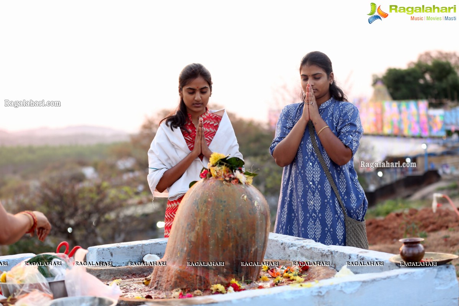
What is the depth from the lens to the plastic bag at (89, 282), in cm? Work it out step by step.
Edge pixels: (66, 287), (119, 287)
Physical size across the line of sight: about 30.6 cm
Size in pixels = 119 - 66 = 53 px
Focal length: about 520 px
Distance from the camera = focal length * physical size / size in pixels = 520 * 30.6 / 53 = 300.2 cm
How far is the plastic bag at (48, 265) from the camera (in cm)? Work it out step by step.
Edge pixels: (26, 263), (71, 263)
Physical size across the line of sight: about 27.1 cm
Size in pixels = 71 - 26 = 45 px
Distance from the camera = focal length * physical size / size in pixels = 520 * 27.1 / 45 = 313.2 cm
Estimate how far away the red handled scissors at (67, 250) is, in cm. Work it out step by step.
Edge pixels: (55, 252), (81, 248)
Physical size across the line of sight: about 16.9 cm
Size in pixels = sqrt((81 - 55)^2 + (252 - 248)^2) = 26 px
Distance from the camera = focal length * physical size / size in pixels = 520 * 16.9 / 26 = 338.0 cm
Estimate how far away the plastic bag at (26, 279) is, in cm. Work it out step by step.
Edge pixels: (0, 280), (47, 282)
Physical size across the line of sight: about 27.0 cm
Size in pixels = sqrt((47 - 0)^2 + (282 - 280)^2) = 47 px
Distance from the camera = focal length * physical size / size in pixels = 520 * 27.0 / 47 = 298.7 cm
